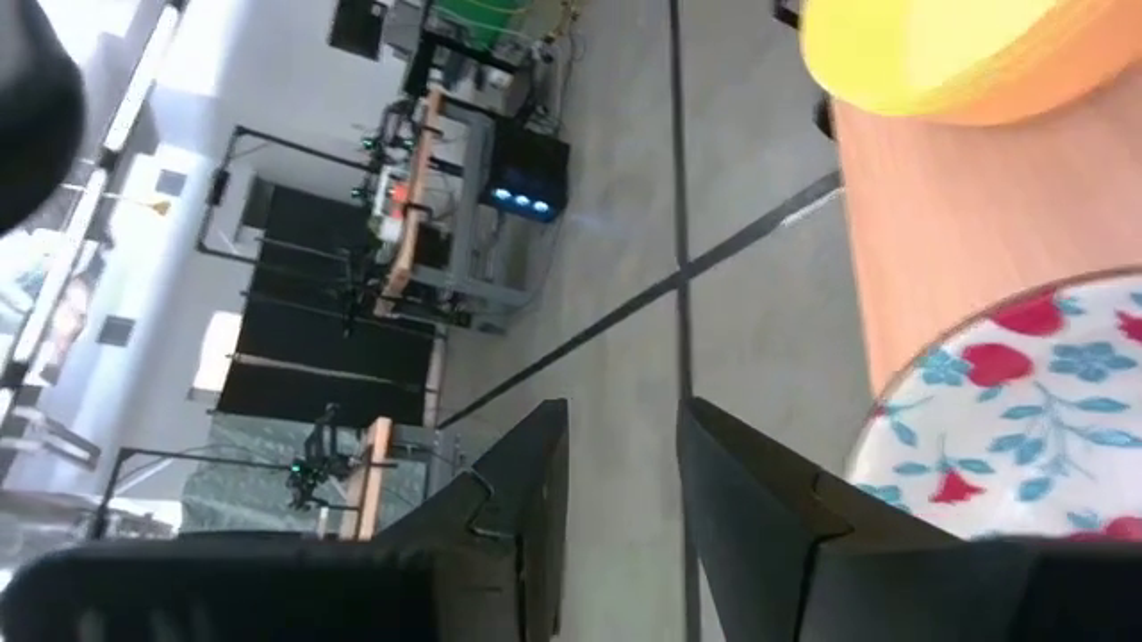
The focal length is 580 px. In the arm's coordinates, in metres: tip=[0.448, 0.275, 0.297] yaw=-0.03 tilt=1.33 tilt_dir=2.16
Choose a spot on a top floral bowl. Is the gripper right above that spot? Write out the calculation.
Top floral bowl: pixel (996, 452)
Where the gripper would land: (933, 477)
Gap right in the image ≈ 0.012 m
Gap up in the image ≈ 0.003 m
Image right, in the arm's axes = (cos(yaw), sin(yaw)) = (cos(-0.03), sin(-0.03)) = (1.000, -0.030)
Image up, in the arm's axes = (-sin(yaw), cos(yaw)) = (0.030, 1.000)
Move = gap right × image right + gap up × image up = 0.012 × (1.000, -0.030) + 0.003 × (0.030, 1.000) = (0.012, 0.003) m
Target = tip + move = (0.448, 0.275) + (0.012, 0.003) = (0.460, 0.278) m
Length of the move = √(0.012² + 0.003²) = 0.012 m
Lined up (within 0.02 m)? 0.012 < 0.02, so yes
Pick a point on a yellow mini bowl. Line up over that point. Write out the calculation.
Yellow mini bowl: pixel (1009, 45)
Where the gripper would land: (933, 477)
Gap right in the image ≈ 0.052 m
Gap up in the image ≈ 0.113 m
Image right, in the arm's axes = (cos(yaw), sin(yaw)) = (cos(-0.03), sin(-0.03)) = (1.000, -0.030)
Image up, in the arm's axes = (-sin(yaw), cos(yaw)) = (0.030, 1.000)
Move = gap right × image right + gap up × image up = 0.052 × (1.000, -0.030) + 0.113 × (0.030, 1.000) = (0.055, 0.111) m
Target = tip + move = (0.448, 0.275) + (0.055, 0.111) = (0.503, 0.386) m
Length of the move = √(0.055² + 0.111²) = 0.124 m
Lined up already (within 0.02 m)? 0.124 ≥ 0.02, so no
